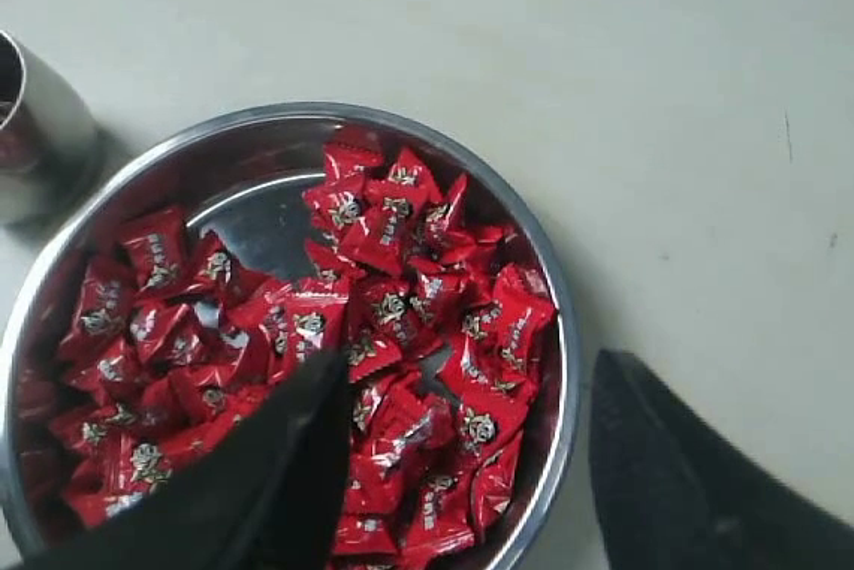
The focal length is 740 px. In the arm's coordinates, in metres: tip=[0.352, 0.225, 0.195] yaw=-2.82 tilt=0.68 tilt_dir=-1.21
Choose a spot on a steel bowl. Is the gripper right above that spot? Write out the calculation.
Steel bowl: at (237, 169)
Where the gripper would land: (477, 433)
Error right in the image ≈ -0.115 m
Error up in the image ≈ 0.116 m
Image right, in the arm's axes = (cos(yaw), sin(yaw)) = (cos(-2.82), sin(-2.82)) = (-0.949, -0.316)
Image up, in the arm's axes = (-sin(yaw), cos(yaw)) = (0.316, -0.949)
Move = error right · image right + error up · image up = -0.115 · (-0.949, -0.316) + 0.116 · (0.316, -0.949) = (0.146, -0.074) m
Goal = tip + move = (0.352, 0.225) + (0.146, -0.074) = (0.498, 0.151) m
Length of the move = √(0.146² + (-0.074)²) = 0.164 m
Lined up (within 0.02 m)? 0.164 ≥ 0.02, so no
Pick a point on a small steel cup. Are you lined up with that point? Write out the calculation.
Small steel cup: at (51, 151)
Where the gripper would land: (477, 433)
Error right in the image ≈ -0.182 m
Error up in the image ≈ 0.110 m
Image right, in the arm's axes = (cos(yaw), sin(yaw)) = (cos(-2.82), sin(-2.82)) = (-0.949, -0.316)
Image up, in the arm's axes = (-sin(yaw), cos(yaw)) = (0.316, -0.949)
Move = error right · image right + error up · image up = -0.182 · (-0.949, -0.316) + 0.110 · (0.316, -0.949) = (0.207, -0.047) m
Goal = tip + move = (0.352, 0.225) + (0.207, -0.047) = (0.559, 0.178) m
Length of the move = √(0.207² + (-0.047)²) = 0.212 m
Lined up (within 0.02 m)? 0.212 ≥ 0.02, so no
